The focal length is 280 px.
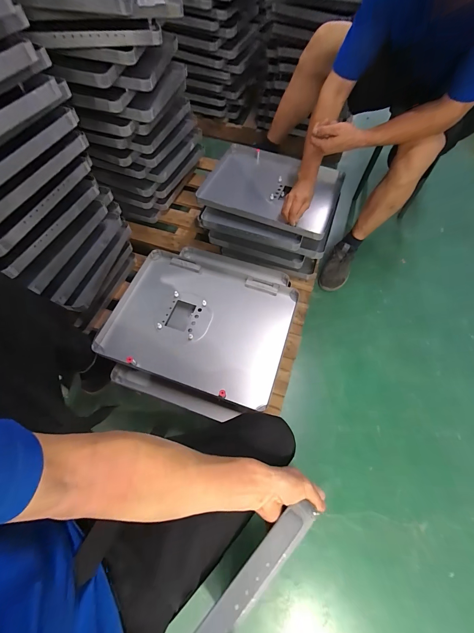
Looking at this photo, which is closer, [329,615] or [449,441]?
[329,615]

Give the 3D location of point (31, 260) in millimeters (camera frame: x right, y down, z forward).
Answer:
(-485, -131, 652)

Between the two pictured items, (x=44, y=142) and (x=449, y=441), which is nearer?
(x=44, y=142)

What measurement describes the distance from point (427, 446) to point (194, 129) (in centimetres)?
142.8

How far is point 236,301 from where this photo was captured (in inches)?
30.95

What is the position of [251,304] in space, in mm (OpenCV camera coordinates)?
(41, -35, 782)

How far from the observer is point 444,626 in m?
0.670

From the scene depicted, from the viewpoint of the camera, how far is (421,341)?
1.019 metres

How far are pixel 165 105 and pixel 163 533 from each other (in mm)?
1138

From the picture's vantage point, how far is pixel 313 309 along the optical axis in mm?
1072

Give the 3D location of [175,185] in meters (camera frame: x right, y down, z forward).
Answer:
(-0.247, -0.531, 1.117)

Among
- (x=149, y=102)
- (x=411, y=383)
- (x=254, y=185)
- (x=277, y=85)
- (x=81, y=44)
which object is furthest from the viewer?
(x=277, y=85)

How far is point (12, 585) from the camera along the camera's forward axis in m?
0.246

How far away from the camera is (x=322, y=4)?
103.9 centimetres

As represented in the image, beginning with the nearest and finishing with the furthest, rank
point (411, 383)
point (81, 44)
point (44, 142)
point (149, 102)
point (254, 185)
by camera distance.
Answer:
point (44, 142)
point (81, 44)
point (149, 102)
point (411, 383)
point (254, 185)

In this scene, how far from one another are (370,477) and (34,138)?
1171 mm

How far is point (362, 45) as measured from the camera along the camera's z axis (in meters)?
0.735

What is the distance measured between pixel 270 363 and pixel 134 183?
81.4 centimetres

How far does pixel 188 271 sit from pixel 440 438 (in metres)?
0.938

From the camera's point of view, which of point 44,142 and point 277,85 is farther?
point 277,85

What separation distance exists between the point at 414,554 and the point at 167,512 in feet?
2.711

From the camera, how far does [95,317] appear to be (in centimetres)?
89.5

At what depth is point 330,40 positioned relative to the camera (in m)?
0.864
